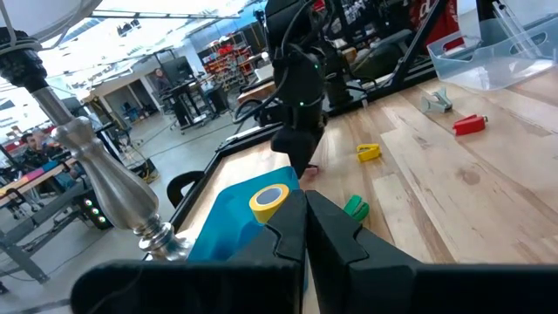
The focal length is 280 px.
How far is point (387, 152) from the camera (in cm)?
44.9
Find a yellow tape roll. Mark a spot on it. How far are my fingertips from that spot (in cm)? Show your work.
Where the fingertips would meet: at (307, 209), depth ≈ 11.0 cm
Yellow tape roll: at (266, 201), depth ≈ 40.6 cm
Forward = object depth - fingertip depth = 40.6 - 11.0 = 29.6 cm
Right of the fingertips ≈ -3.1 cm
Down from the fingertips ≈ 4.0 cm
Straight-line distance = √(forward² + right² + down²) = √(29.6² + (-3.1)² + 4.0²) = 30.0 cm
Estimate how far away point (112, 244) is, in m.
2.952
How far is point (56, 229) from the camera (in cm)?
342.0
